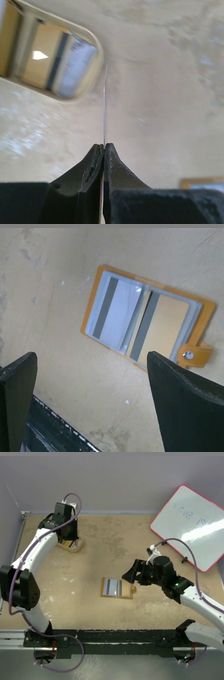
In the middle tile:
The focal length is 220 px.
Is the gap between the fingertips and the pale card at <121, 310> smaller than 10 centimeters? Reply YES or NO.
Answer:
NO
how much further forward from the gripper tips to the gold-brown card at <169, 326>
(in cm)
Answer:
7.6 centimeters
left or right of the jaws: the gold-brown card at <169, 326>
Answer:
right
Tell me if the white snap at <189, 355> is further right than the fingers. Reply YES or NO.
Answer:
YES
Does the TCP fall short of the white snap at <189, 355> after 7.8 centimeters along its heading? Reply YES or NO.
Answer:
NO
